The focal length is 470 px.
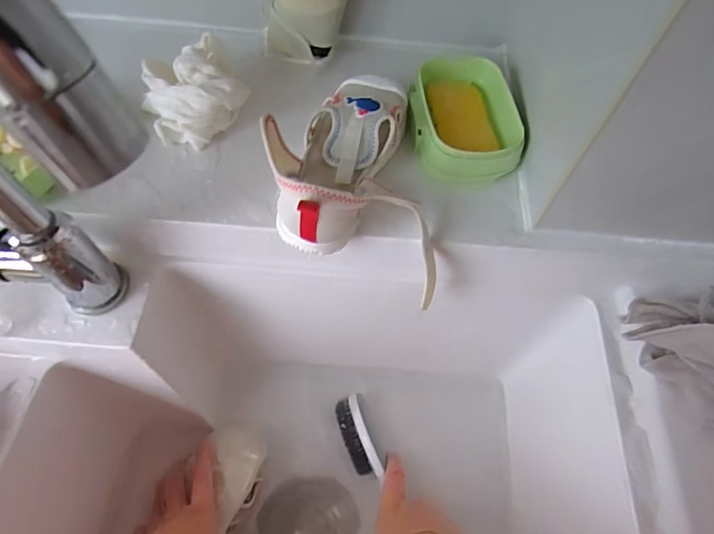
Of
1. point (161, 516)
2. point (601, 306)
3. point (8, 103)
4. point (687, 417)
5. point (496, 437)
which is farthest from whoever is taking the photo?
point (496, 437)

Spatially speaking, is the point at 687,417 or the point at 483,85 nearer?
the point at 687,417

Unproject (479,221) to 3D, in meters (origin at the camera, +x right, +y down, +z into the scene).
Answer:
(0.098, -0.036, 0.376)

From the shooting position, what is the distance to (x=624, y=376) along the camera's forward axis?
1.193 feet

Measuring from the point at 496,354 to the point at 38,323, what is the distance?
417 millimetres

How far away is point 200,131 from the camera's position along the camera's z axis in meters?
0.39

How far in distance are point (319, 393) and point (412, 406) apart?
0.11 meters

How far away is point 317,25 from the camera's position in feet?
1.35

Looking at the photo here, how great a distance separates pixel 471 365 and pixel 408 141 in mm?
247

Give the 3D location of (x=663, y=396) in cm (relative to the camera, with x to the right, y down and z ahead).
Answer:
(22.5, 9.5, 34.3)

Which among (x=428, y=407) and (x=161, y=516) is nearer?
(x=161, y=516)

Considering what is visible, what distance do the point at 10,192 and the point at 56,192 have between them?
0.347ft

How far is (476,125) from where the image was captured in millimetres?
397

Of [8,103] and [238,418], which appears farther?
[238,418]

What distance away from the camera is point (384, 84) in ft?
1.31

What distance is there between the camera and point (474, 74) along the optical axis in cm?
42.8

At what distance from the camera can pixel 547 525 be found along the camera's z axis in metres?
0.42

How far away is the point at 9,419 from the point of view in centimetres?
35.8

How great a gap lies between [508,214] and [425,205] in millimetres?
68

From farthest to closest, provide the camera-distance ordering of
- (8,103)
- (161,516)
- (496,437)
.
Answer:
(496,437) → (161,516) → (8,103)

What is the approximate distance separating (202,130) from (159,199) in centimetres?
6.7

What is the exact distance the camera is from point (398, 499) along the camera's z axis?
0.46 m

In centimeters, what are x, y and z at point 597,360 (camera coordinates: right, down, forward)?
(19.5, 7.6, 37.9)
